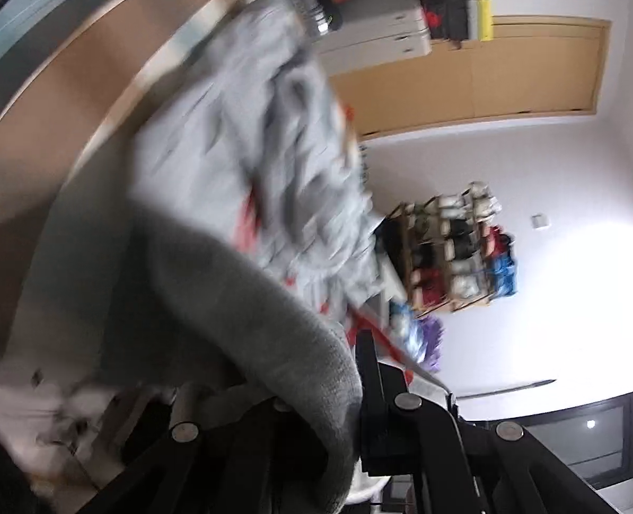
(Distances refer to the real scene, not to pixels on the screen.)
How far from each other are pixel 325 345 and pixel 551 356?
6.772ft

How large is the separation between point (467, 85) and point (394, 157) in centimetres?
78.7

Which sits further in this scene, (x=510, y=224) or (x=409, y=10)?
(x=510, y=224)

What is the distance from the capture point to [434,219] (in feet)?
5.65

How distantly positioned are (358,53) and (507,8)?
1.02 meters

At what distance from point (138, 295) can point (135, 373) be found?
5.5cm

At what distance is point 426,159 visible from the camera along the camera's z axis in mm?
2228

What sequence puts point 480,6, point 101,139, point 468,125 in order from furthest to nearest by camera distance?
point 468,125 > point 480,6 > point 101,139

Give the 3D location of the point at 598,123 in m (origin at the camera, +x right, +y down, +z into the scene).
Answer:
(2.286, -1.119, 1.753)

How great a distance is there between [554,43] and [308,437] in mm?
2413

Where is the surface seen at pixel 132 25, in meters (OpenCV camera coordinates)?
(-0.169, -0.203, 0.200)

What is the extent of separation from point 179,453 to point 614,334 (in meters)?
2.33

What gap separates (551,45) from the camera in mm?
1346

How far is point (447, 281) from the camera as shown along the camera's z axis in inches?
60.27

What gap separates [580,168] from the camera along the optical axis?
5.712 feet

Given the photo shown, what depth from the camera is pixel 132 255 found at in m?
0.21

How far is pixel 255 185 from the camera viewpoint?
33.7 centimetres

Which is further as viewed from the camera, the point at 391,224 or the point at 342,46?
the point at 391,224

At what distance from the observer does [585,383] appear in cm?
137.4

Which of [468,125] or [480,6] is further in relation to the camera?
[468,125]

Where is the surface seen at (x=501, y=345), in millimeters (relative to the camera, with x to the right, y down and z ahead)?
(1082, 527, 1658)

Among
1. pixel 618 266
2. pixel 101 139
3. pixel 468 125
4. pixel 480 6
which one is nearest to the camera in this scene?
pixel 101 139

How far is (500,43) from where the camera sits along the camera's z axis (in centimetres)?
146.9
